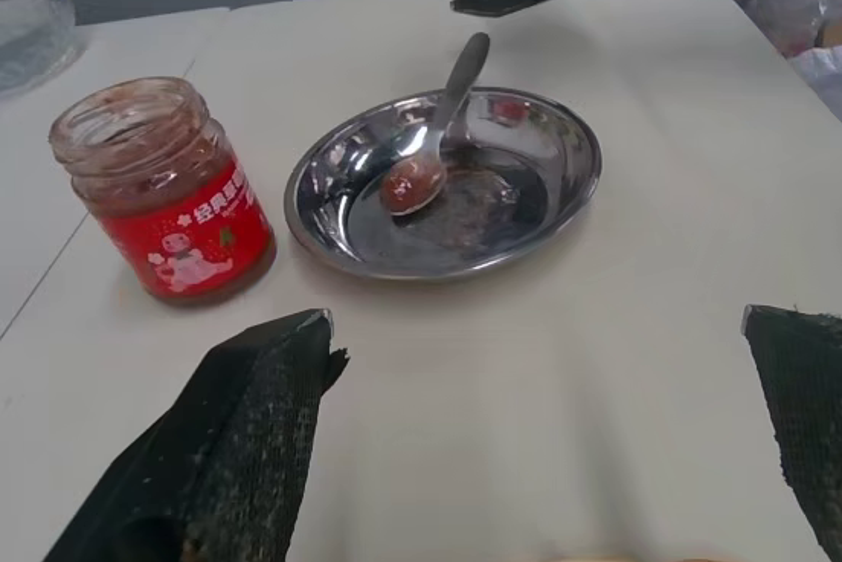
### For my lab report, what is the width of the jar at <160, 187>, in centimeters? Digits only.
5.7

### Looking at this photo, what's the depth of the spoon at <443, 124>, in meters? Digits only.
0.313

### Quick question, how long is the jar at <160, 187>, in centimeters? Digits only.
9.0

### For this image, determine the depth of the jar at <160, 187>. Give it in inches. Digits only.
8.7

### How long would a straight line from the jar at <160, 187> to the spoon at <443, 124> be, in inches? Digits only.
5.6

